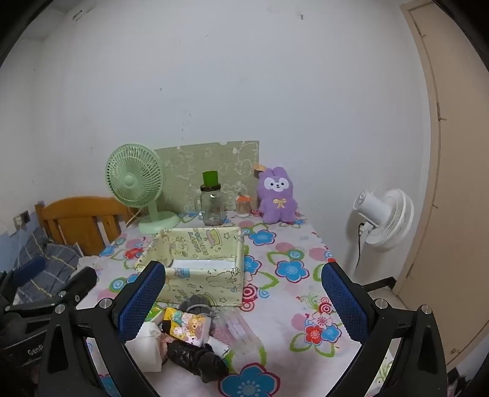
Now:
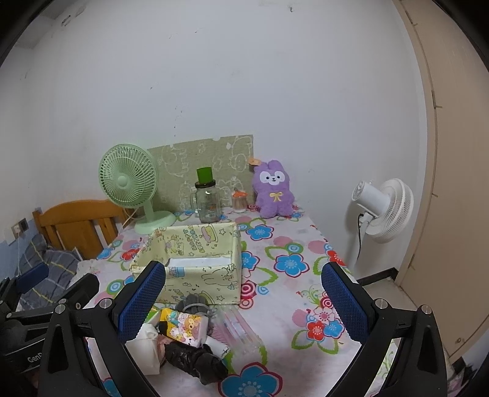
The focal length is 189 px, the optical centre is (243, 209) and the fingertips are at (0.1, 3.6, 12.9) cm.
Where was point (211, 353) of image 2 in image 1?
[213, 352]
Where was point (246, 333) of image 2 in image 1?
[247, 334]
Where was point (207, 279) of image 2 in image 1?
[211, 281]
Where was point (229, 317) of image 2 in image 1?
[231, 318]
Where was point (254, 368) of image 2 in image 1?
[253, 368]
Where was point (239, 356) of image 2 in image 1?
[239, 356]
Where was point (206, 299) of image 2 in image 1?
[209, 300]
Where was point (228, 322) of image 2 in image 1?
[229, 324]
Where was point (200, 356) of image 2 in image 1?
[203, 354]
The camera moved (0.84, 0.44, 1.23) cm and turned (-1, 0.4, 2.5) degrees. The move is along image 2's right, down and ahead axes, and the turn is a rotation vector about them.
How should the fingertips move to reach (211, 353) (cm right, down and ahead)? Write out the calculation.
Match in image 1: (213, 352)
Lens distortion: too large to triangulate
Estimated depth ≈ 21.0 cm
Right of the camera ≈ -4.5 cm
Down from the camera ≈ 20.7 cm
Offset = (right, down, depth) - fingertips = (-4.5, 20.7, 21.0) - (0.1, 3.6, 12.9) = (-4.6, 17.1, 8.1) cm
Between the fingers? no
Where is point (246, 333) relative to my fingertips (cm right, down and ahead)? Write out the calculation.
Match in image 1: (247, 334)
Lens distortion: too large to triangulate
Estimated depth ≈ 24.1 cm
Right of the camera ≈ 0.6 cm
Down from the camera ≈ 18.7 cm
Offset = (right, down, depth) - fingertips = (0.6, 18.7, 24.1) - (0.1, 3.6, 12.9) = (0.5, 15.1, 11.2) cm
Between the fingers? no
